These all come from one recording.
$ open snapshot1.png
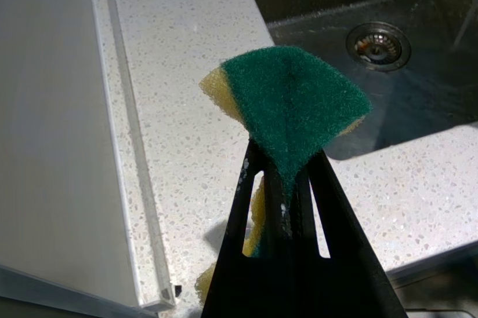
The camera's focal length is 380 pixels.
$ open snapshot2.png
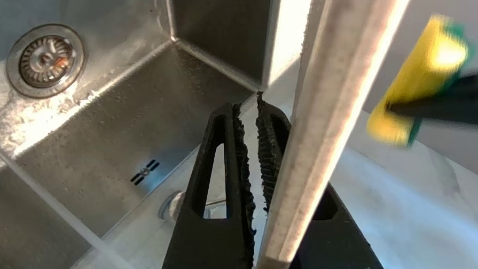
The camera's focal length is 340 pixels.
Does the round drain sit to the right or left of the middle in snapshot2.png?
Left.
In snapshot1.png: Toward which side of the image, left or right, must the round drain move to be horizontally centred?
Left.
